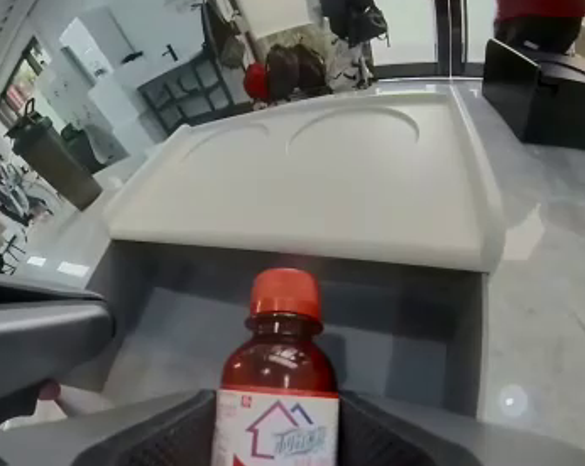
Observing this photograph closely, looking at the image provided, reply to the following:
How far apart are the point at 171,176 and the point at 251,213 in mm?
101

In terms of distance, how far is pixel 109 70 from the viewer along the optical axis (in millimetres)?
1972

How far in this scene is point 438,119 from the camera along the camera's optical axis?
0.469 feet

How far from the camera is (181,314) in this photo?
174mm

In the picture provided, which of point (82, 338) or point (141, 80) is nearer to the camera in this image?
point (82, 338)

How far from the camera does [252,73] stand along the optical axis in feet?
6.882

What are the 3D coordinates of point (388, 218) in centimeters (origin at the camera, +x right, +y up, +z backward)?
(3.9, 0.6, -10.2)

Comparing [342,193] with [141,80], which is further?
[141,80]

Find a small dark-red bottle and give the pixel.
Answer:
[276, 434]

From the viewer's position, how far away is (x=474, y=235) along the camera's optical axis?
0.279 feet

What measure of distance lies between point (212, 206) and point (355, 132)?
0.322ft

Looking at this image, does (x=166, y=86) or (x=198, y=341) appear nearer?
(x=198, y=341)

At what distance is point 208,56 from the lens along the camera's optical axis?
1.960 meters

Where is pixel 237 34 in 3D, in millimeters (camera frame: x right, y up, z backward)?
(-427, 1670, -1866)

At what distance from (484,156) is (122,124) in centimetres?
315.5

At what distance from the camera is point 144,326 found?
0.175 meters

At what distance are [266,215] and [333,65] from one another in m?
2.296

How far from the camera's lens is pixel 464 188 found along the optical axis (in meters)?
0.102
